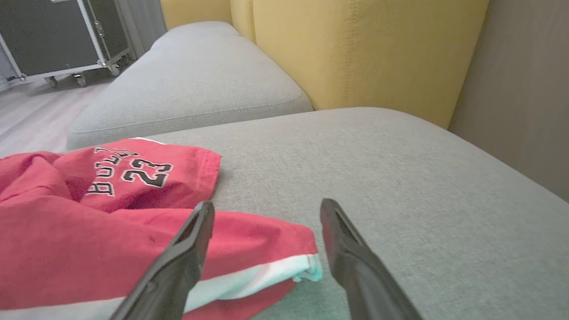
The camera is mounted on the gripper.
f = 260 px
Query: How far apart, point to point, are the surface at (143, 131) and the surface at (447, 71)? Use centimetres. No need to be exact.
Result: 64 centimetres
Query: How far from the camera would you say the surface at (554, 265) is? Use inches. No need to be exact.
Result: 7 inches
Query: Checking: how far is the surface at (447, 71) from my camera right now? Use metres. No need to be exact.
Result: 0.58 metres
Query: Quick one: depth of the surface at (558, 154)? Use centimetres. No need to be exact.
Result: 49 centimetres
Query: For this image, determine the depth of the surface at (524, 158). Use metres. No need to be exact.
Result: 0.53 metres
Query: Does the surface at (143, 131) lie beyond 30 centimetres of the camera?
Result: yes
